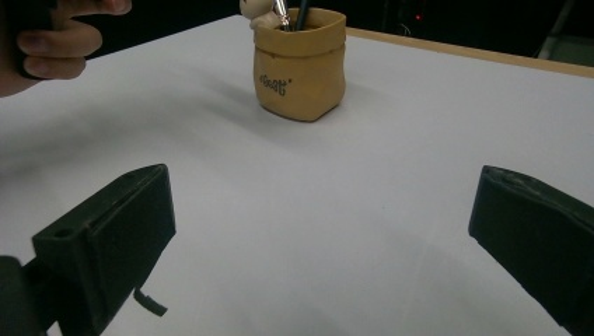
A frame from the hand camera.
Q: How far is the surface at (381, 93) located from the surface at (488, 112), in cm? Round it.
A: 9 cm
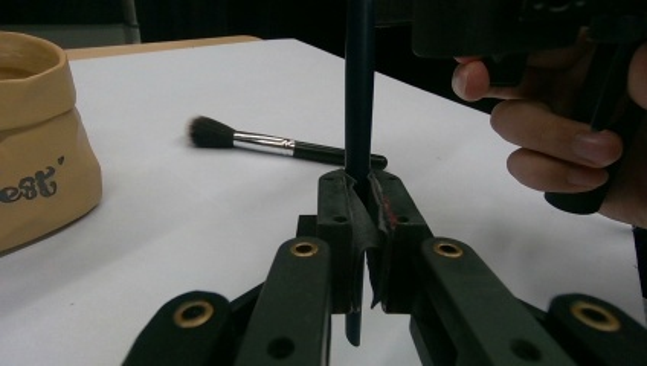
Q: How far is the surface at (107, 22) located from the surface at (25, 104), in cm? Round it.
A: 164 cm
